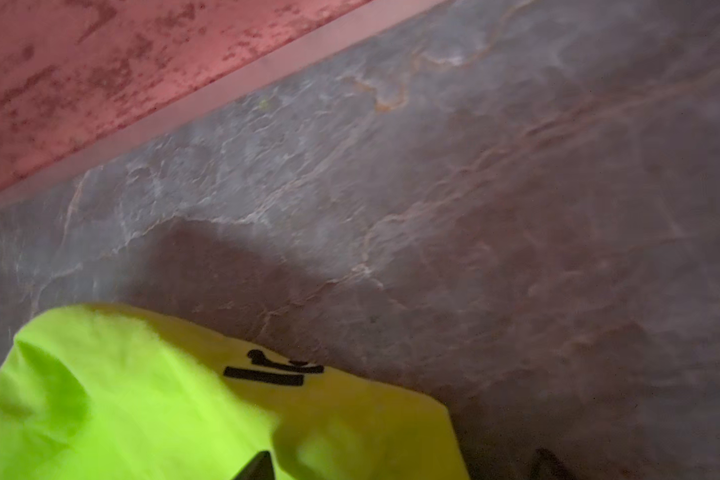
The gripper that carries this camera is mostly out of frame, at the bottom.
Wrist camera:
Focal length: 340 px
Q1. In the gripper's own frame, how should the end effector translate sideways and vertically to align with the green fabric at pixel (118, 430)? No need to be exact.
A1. In the gripper's own frame, pointing the fingers straight at the green fabric at pixel (118, 430) calls for a shift of 113 mm to the left and 26 mm down.

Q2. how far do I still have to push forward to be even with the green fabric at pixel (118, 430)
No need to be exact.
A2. The green fabric at pixel (118, 430) is 37 mm ahead.

